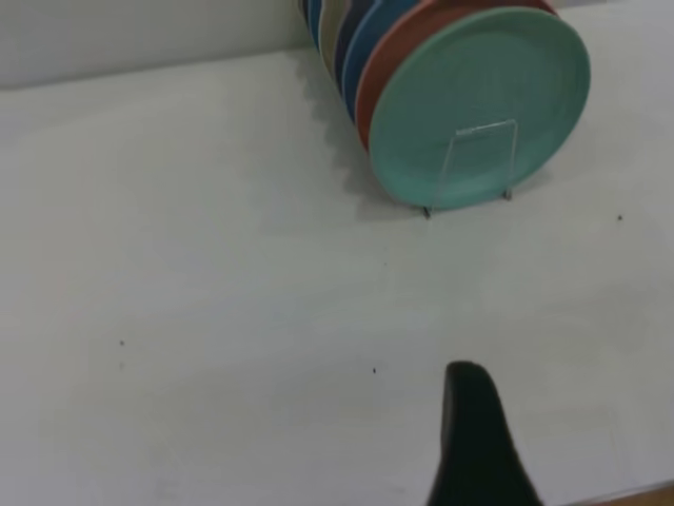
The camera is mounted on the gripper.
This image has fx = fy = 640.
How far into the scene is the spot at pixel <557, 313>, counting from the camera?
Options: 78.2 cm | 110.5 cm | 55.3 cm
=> 55.3 cm
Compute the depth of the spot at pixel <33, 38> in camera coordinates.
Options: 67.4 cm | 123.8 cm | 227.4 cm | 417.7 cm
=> 67.4 cm
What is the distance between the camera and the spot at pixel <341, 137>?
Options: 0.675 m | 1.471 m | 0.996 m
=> 0.675 m
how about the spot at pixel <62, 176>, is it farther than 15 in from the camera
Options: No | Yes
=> Yes
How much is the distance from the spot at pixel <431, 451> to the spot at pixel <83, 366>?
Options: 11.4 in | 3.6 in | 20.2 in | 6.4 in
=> 11.4 in
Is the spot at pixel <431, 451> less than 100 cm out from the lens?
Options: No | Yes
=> Yes
